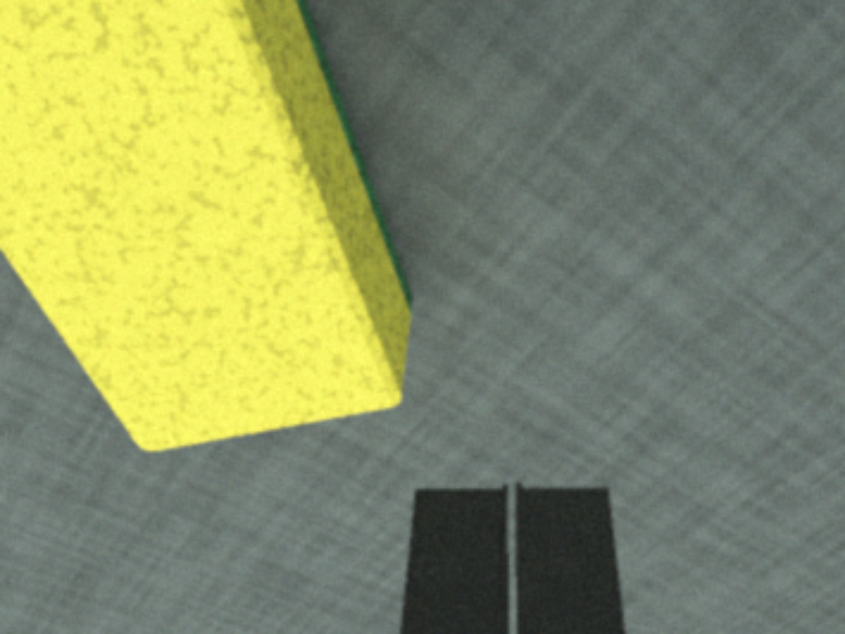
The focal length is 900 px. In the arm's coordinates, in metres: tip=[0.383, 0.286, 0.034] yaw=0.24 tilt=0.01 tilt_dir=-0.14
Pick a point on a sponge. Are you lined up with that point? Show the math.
Sponge: at (163, 160)
Going straight down, the gripper lands at: (507, 222)
Gap right in the picture ≈ -0.058 m
Gap up in the picture ≈ 0.034 m
Picture right, in the arm's axes = (cos(yaw), sin(yaw)) = (cos(0.24), sin(0.24)) = (0.971, 0.238)
Picture up, in the arm's axes = (-sin(yaw), cos(yaw)) = (-0.238, 0.971)
Move = gap right * picture right + gap up * picture up = -0.058 * (0.971, 0.238) + 0.034 * (-0.238, 0.971) = (-0.064, 0.019) m
Target = tip + move = (0.383, 0.286) + (-0.064, 0.019) = (0.319, 0.305) m
Length of the move = sqrt((-0.064)^2 + 0.019^2) = 0.067 m
Lined up (within 0.02 m)? 0.067 >= 0.02, so no
